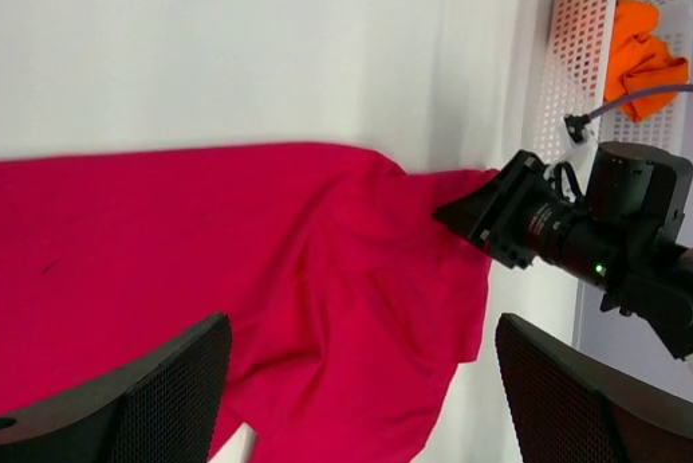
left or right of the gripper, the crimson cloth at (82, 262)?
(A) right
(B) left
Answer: (B) left
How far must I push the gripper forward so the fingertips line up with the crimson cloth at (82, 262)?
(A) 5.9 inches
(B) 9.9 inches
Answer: (A) 5.9 inches
